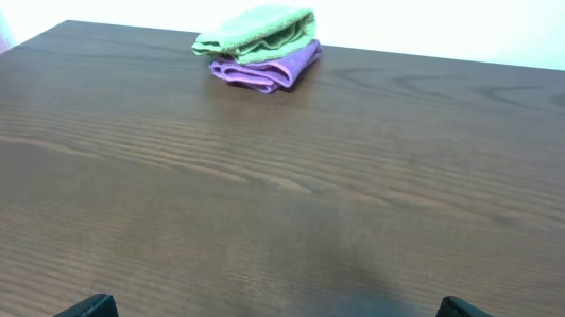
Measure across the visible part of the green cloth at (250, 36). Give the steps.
Physical size ~ 17.0 cm
Edges: (194, 49), (315, 22)
Size in pixels = sqrt((315 - 194)**2 + (49 - 22)**2) = 124 px
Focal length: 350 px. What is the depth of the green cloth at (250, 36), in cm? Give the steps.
Distance from the camera = focal length * physical size / size in pixels = 350 * 17.0 / 124 = 48.0 cm
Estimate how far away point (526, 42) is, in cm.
52.2
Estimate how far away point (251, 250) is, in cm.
27.8
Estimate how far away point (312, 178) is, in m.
0.339
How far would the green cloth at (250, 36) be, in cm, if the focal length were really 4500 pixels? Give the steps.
Distance from the camera = focal length * physical size / size in pixels = 4500 * 17.0 / 124 = 616.9 cm
